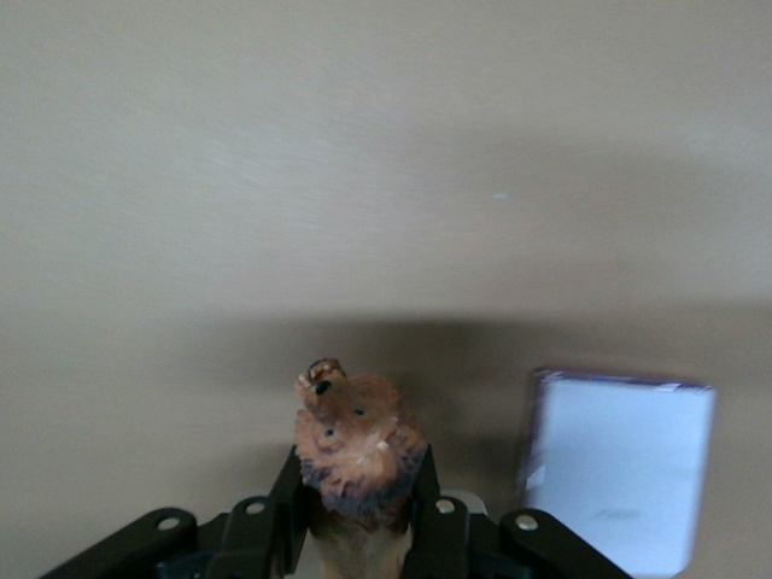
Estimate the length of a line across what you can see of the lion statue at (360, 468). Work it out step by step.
Physical span: about 3.4 cm
Endpoints: (300, 468), (419, 468)
Apparent span = 419 - 300 = 119 px
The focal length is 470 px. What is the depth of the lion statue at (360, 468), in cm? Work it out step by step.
Depth = focal length * physical span / apparent span = 470 * 3.4 / 119 = 13.4 cm
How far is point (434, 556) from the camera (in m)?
0.091
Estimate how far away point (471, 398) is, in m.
0.204
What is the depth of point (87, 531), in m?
0.200
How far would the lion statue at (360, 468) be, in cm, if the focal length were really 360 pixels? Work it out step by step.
Depth = focal length * physical span / apparent span = 360 * 3.4 / 119 = 10.3 cm
